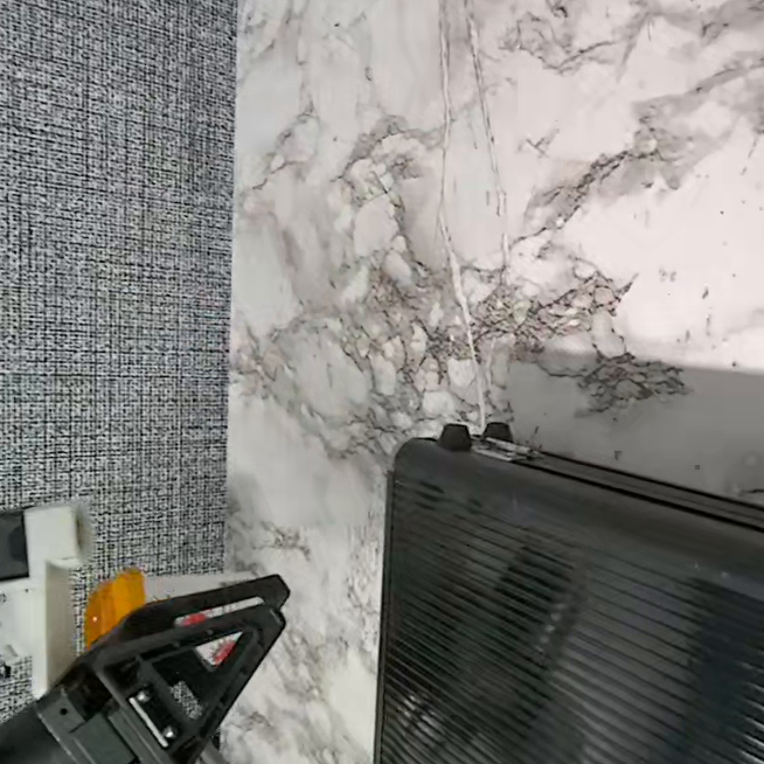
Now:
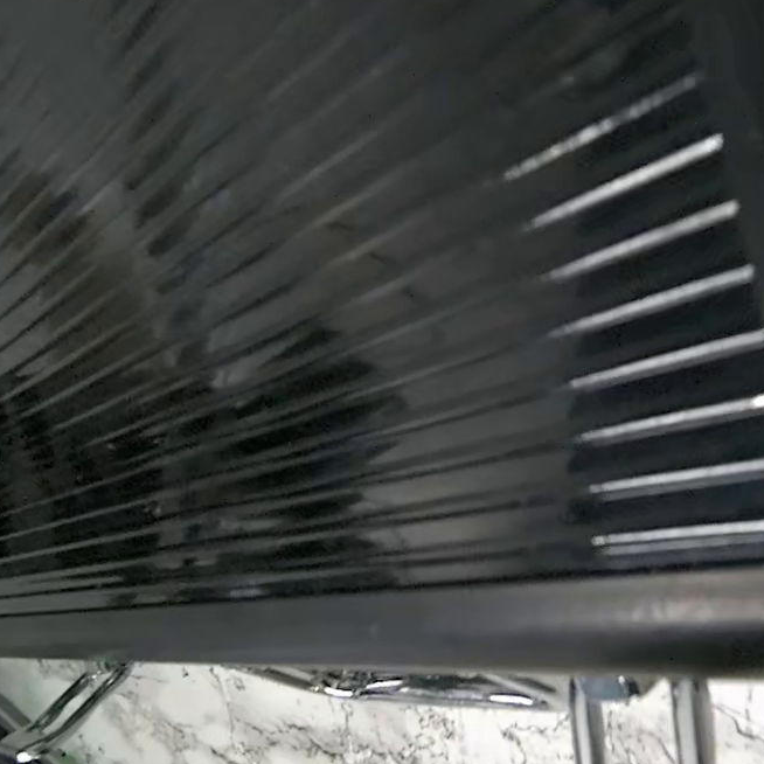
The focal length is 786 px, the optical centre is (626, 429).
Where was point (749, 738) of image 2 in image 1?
out of view
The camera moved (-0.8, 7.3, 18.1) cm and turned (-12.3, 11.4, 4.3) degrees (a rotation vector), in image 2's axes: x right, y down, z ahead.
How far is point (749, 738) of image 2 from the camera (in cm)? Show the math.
Match in image 1: out of view, so can't triangulate
Depth by eye ~ 15.7 cm
